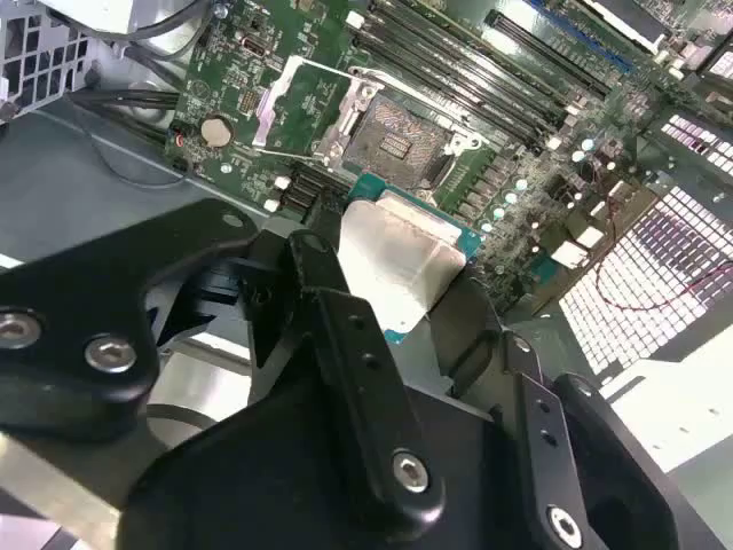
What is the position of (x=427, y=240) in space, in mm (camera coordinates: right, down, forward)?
(20, -10, 140)

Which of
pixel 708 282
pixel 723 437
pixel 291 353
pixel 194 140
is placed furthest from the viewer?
pixel 723 437

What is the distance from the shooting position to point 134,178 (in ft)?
0.988

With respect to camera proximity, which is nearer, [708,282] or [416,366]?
[708,282]

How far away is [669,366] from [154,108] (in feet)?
1.169

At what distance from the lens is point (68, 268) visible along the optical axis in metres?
0.068

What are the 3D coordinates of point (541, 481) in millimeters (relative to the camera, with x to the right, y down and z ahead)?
(28, 33, 72)

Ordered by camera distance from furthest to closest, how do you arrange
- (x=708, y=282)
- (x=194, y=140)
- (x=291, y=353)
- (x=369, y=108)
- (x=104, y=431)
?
(x=194, y=140) → (x=369, y=108) → (x=708, y=282) → (x=291, y=353) → (x=104, y=431)

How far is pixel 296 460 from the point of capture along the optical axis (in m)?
0.064

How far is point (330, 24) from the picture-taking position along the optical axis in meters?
0.275

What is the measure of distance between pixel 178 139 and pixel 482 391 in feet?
0.882

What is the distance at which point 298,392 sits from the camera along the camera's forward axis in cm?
7.5

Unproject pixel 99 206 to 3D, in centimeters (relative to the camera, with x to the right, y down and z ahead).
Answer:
(-15.7, -3.9, 26.6)

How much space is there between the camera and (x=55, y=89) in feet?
0.909

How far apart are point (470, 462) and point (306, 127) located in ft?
0.903

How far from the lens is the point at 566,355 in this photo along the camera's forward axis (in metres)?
0.314

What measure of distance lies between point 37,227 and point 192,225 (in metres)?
0.193

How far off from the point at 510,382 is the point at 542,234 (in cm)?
28.3

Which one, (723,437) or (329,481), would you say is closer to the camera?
(329,481)

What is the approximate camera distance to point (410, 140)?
31.2 centimetres

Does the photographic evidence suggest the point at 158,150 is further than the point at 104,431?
Yes

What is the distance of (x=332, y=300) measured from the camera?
0.288 feet

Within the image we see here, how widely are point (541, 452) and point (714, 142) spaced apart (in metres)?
0.270
